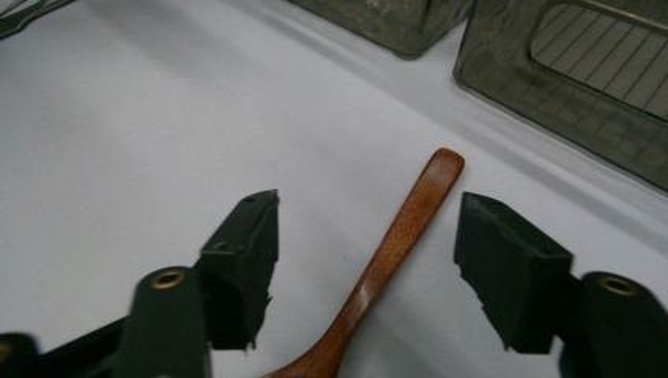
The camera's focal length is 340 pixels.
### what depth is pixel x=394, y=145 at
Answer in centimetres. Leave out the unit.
17.9

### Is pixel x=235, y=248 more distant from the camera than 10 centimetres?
no

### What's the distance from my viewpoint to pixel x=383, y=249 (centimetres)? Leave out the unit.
14.2

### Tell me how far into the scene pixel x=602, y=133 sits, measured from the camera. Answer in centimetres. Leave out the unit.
15.5

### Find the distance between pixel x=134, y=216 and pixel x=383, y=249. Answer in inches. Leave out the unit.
4.8

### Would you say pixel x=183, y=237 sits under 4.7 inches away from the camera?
no

